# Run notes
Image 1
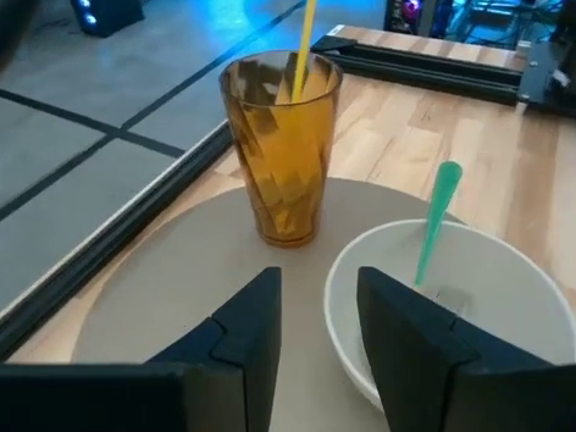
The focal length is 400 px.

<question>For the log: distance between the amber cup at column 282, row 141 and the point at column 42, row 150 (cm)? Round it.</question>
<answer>210 centimetres</answer>
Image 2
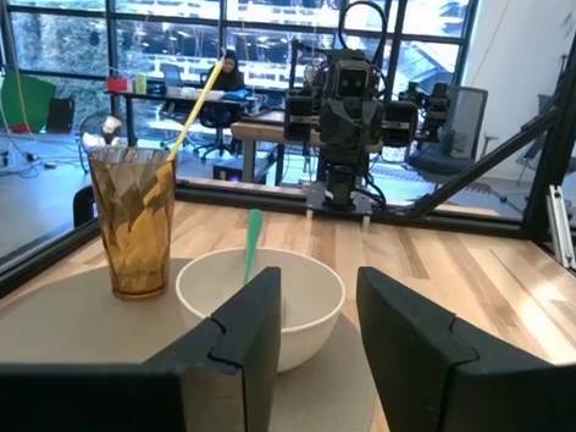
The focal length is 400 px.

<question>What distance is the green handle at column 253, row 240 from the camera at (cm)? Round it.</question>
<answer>43 centimetres</answer>
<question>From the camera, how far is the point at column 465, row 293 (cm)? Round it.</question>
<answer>52 centimetres</answer>
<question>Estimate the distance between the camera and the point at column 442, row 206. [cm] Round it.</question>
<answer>82 centimetres</answer>
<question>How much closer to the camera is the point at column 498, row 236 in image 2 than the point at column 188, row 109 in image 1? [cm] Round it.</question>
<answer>146 centimetres</answer>
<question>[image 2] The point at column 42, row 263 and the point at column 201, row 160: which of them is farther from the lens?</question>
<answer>The point at column 201, row 160</answer>
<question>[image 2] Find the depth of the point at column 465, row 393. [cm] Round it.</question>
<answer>6 centimetres</answer>
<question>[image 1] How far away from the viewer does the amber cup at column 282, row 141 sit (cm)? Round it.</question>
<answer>28 centimetres</answer>
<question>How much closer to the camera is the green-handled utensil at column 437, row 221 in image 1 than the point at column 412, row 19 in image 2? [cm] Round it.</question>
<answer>378 centimetres</answer>
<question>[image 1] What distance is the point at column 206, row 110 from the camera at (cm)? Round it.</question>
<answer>218 centimetres</answer>
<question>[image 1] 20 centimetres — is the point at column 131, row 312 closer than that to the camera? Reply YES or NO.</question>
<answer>NO</answer>
